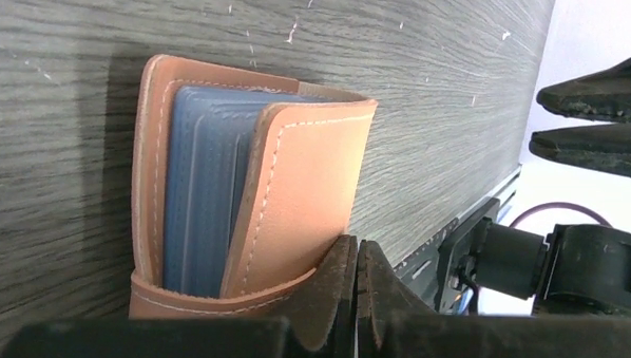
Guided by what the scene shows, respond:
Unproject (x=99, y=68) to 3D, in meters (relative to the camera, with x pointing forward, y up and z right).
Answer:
(0.088, 0.020, -0.039)

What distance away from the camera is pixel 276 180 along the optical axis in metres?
0.09

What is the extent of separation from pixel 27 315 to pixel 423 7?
191 millimetres

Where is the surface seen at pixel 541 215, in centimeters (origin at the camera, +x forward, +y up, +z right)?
(67.5, -5.7, 35.2)

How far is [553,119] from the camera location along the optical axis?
636 mm

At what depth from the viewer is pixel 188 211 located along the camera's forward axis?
92 mm

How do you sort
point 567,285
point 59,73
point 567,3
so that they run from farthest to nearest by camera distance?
point 567,3
point 567,285
point 59,73

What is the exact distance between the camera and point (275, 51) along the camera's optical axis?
0.424 ft

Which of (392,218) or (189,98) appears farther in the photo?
(392,218)

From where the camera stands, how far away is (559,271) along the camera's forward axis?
36.1 centimetres

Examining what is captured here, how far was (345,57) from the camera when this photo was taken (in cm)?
16.1

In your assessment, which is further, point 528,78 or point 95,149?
point 528,78

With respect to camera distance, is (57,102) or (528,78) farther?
(528,78)

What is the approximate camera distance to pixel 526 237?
39.7 cm

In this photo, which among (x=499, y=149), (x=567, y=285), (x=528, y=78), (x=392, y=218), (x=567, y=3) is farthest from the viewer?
(x=567, y=3)

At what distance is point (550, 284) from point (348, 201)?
1.024 feet

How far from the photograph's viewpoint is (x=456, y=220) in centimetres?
37.4

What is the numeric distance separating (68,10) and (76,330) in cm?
6.5

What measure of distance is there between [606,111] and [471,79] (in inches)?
8.08

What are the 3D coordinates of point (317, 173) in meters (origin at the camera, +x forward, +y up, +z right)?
(0.106, 0.001, 0.001)

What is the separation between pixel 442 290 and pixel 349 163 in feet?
0.86

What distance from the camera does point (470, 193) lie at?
1.307ft

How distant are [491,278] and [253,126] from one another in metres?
0.37
